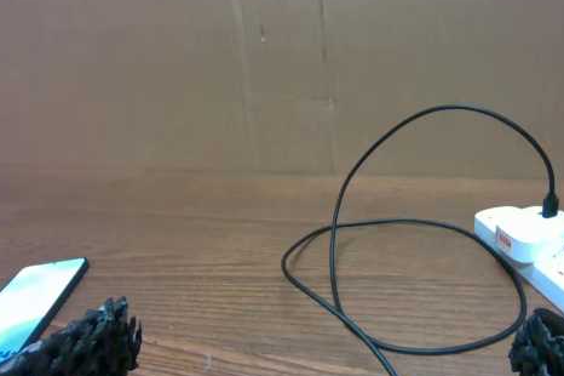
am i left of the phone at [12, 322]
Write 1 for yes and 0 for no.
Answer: 0
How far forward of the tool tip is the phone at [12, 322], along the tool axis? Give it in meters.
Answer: 0.214 meters
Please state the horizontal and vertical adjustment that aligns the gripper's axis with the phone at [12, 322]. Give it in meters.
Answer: left by 0.315 meters; down by 0.209 meters
